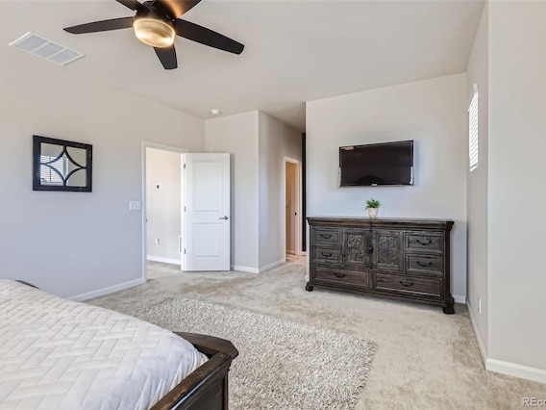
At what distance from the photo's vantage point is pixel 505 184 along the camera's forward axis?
6.10 ft

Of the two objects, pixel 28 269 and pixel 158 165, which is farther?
pixel 158 165

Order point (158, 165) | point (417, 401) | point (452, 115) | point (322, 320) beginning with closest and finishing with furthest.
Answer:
point (417, 401), point (322, 320), point (452, 115), point (158, 165)

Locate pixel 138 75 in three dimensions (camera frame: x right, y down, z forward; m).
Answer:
(-1.56, -1.50, 3.37)

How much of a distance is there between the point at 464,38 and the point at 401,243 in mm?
2023

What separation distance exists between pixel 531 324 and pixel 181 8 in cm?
302

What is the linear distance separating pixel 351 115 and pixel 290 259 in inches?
122

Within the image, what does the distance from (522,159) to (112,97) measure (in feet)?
14.0

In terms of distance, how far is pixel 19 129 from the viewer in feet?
9.57

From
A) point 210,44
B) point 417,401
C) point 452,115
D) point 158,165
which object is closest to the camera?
point 417,401

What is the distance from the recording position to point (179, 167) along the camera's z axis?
5.54m

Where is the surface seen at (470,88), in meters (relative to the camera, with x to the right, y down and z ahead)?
(2.00, -1.18, 2.88)

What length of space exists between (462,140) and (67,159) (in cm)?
448

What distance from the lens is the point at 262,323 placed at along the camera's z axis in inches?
106

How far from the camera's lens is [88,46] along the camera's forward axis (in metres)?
2.73

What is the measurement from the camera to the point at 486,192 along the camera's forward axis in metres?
1.95

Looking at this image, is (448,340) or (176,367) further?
(448,340)

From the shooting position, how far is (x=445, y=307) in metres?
2.94

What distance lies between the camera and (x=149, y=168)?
586 cm

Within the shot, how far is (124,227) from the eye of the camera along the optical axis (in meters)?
3.91

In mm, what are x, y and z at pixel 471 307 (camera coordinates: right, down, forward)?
(1963, 1011, 2817)

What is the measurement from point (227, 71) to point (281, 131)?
2.24m
